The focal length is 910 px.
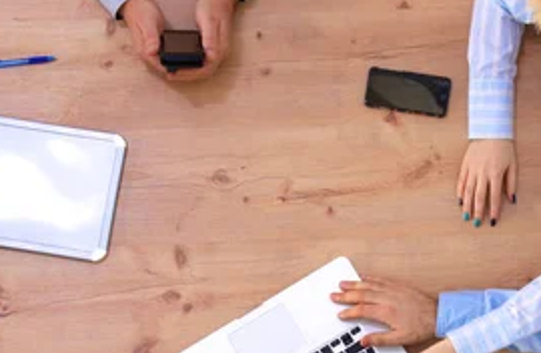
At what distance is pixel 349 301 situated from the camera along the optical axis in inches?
50.6

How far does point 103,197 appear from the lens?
1317 mm

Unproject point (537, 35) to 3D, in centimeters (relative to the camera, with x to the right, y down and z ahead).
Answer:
(40, -21, 142)

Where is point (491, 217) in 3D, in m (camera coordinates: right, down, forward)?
(0.32, 0.06, 1.33)

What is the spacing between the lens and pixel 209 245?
1.31m

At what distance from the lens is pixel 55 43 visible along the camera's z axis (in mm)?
1376

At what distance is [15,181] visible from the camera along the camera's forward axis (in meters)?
1.32

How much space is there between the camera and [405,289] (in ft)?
4.25

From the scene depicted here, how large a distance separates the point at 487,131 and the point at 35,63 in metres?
0.67

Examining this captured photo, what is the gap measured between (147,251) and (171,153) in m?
0.15

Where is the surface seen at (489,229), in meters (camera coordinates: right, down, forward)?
(0.31, 0.08, 1.34)

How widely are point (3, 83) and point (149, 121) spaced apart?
0.76ft

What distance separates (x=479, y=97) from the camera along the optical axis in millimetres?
1358

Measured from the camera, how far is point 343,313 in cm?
129

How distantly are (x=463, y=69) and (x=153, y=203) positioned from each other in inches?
19.8

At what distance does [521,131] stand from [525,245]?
169 mm

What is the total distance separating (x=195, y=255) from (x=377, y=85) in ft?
1.21

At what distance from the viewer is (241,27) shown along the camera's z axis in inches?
55.1
